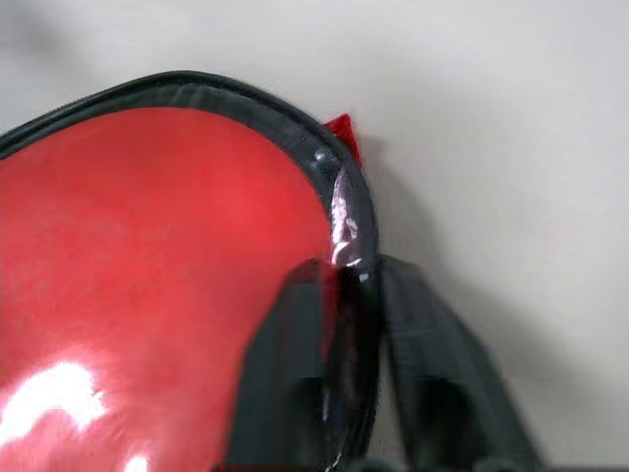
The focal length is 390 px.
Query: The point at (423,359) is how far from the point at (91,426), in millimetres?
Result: The point at (91,426) and the point at (423,359) sit about 97 millimetres from each other.
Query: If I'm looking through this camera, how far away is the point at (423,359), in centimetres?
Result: The camera is separated from the point at (423,359) by 6.7 centimetres.
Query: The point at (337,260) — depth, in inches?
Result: The camera sees the point at (337,260) at a depth of 3.8 inches.
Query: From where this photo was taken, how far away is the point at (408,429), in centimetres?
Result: The range from the camera to the point at (408,429) is 6.5 centimetres.
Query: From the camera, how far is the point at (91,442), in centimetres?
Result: Looking through the camera, the point at (91,442) is about 10.6 centimetres away.
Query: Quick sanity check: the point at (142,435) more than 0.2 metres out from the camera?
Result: No
